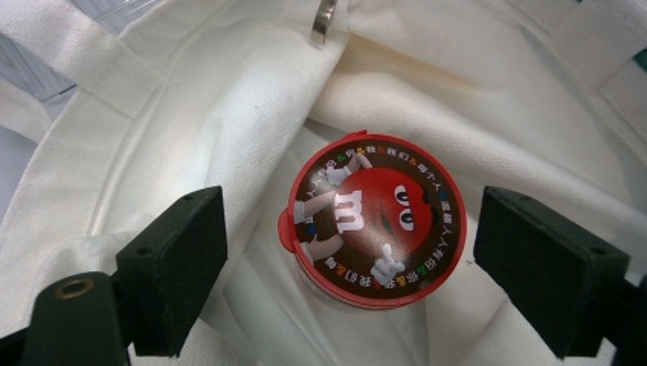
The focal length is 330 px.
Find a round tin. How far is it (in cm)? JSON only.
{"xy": [371, 221], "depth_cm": 11.3}
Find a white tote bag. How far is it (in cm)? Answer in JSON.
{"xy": [504, 81], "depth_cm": 16.8}
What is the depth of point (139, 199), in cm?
16.1
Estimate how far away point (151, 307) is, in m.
0.064
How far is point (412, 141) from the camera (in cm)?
16.1
